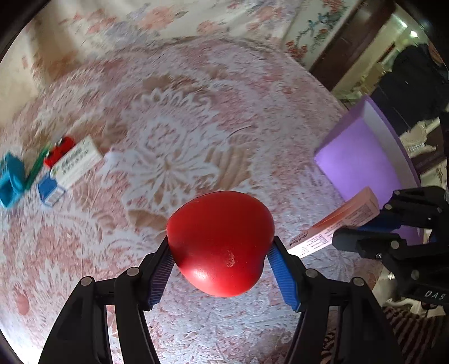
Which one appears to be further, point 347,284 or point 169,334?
point 169,334

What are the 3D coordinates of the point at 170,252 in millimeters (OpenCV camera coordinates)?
(-31, 36, 97)

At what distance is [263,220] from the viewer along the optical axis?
0.310 feet

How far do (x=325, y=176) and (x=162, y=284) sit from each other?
30.3 centimetres

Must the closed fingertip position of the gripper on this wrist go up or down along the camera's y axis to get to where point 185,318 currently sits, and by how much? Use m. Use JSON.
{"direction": "down", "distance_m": 0.110}

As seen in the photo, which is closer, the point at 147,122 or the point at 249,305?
the point at 249,305

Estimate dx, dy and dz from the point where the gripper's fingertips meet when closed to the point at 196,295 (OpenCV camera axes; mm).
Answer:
(-29, 81, 40)

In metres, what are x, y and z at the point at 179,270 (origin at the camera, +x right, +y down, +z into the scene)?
(-0.048, 0.087, 0.177)

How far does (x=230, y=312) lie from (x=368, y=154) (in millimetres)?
275

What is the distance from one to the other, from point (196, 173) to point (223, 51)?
383mm

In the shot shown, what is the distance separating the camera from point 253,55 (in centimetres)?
37.7

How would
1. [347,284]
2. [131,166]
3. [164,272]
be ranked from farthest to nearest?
1. [131,166]
2. [164,272]
3. [347,284]

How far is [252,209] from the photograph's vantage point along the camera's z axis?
0.095 meters

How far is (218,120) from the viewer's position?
10.05 inches

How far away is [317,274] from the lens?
0.227 feet

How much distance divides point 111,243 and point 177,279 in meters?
0.089

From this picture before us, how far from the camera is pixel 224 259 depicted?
0.082 metres

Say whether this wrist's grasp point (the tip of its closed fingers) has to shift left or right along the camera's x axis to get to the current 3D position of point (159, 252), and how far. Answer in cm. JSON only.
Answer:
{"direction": "left", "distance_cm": 3.5}

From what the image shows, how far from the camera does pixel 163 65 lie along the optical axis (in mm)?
282

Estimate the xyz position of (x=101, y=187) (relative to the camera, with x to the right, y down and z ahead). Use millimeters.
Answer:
(-157, -8, 185)

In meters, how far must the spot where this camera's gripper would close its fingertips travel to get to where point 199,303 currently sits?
0.102

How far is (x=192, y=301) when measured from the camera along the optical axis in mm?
167

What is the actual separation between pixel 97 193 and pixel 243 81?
338 mm

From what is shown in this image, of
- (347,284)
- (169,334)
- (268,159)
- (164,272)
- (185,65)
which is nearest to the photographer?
(347,284)

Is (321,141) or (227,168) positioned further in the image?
(321,141)

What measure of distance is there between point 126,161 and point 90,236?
110 millimetres

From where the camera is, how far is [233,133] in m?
0.253
